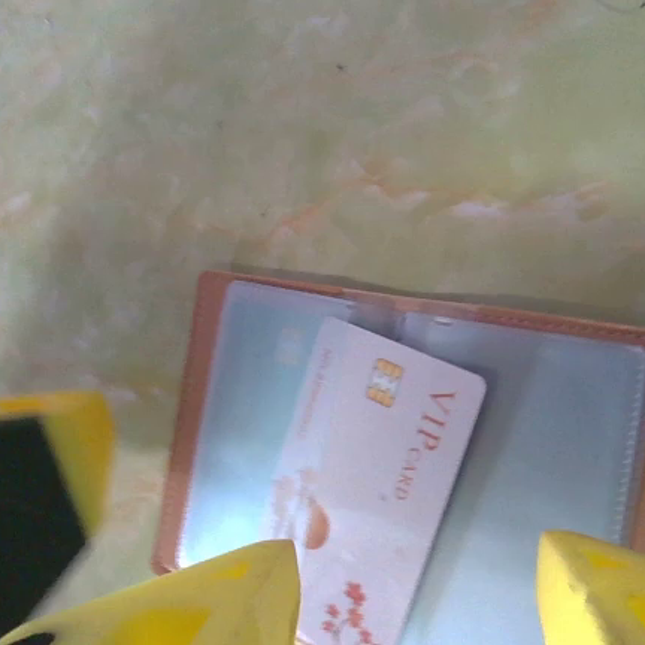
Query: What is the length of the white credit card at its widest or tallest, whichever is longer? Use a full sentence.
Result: The longest visible dimension of the white credit card is 8.6 cm.
